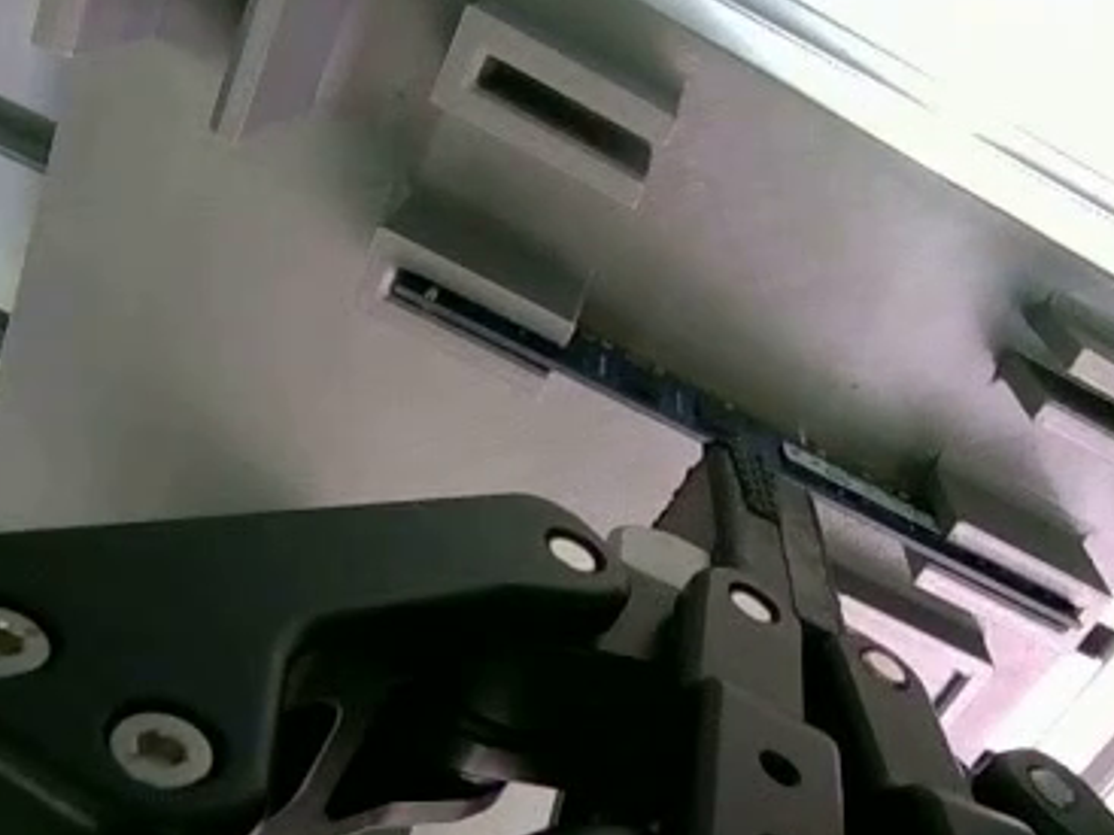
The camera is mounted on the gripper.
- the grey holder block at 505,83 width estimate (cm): 1.5
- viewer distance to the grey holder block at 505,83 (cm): 18.3
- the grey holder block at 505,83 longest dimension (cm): 3.6
